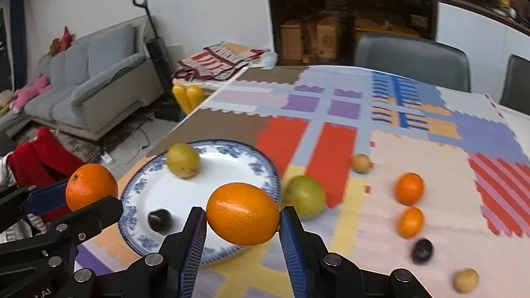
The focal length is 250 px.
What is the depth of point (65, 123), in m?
1.81
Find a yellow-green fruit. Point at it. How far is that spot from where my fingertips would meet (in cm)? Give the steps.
Where the fingertips would meet: at (244, 215), depth ≈ 12.9 cm
Yellow-green fruit: at (182, 160), depth ≈ 31.8 cm
Forward = object depth - fingertip depth = 31.8 - 12.9 = 18.9 cm
Right of the fingertips ≈ -8.1 cm
Down from the fingertips ≈ -1.9 cm
Straight-line distance = √(forward² + right² + down²) = √(18.9² + (-8.1)² + (-1.9)²) = 20.7 cm
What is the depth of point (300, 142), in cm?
37.7
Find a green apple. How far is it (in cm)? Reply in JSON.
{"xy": [303, 195], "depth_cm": 24.1}
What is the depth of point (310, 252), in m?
0.08
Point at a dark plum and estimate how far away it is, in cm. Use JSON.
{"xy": [159, 220], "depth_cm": 25.9}
